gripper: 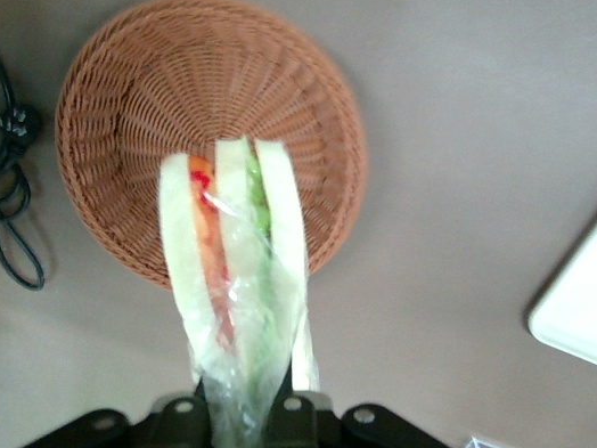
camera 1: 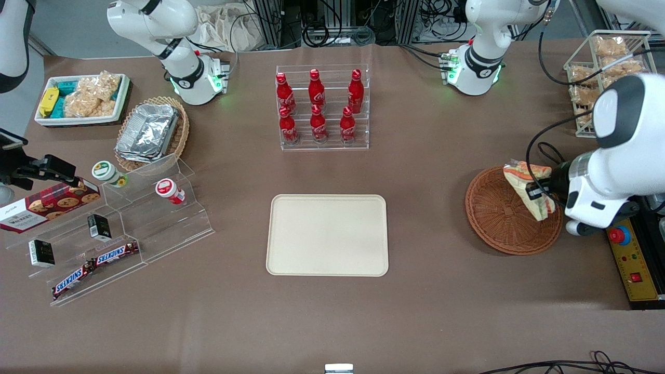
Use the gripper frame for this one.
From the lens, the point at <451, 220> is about 473 millimetres away.
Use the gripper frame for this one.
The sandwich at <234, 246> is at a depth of 136 millimetres.
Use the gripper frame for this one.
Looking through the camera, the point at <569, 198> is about 451 millimetres away.
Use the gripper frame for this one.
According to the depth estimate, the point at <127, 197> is 474 millimetres from the camera.
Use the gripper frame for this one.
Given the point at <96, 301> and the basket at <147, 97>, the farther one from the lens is the point at <96, 301>.
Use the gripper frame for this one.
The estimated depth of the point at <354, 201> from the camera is 419 millimetres.
